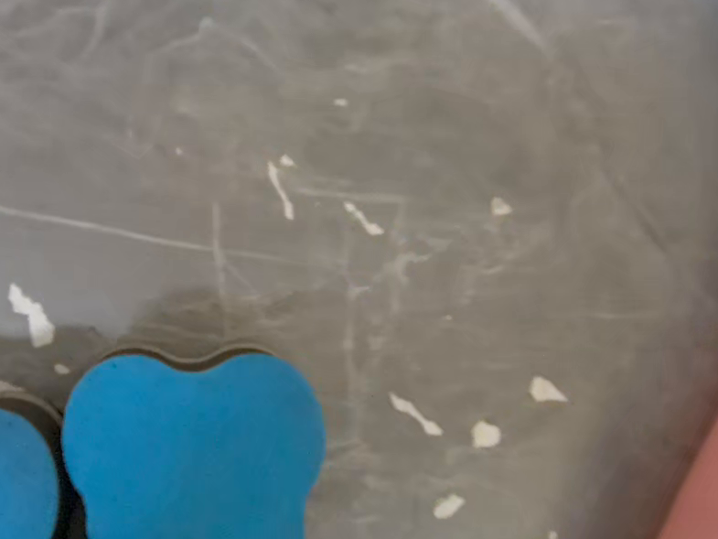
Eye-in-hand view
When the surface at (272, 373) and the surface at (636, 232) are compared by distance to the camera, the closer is the surface at (272, 373).
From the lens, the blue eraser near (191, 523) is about 8.2 cm away.
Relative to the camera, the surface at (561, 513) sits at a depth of 12.4 cm.
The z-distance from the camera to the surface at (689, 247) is 13.2 cm.
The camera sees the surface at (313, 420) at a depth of 9.1 cm.
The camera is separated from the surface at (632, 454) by 12.8 cm.
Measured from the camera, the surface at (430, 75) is 11.8 cm away.
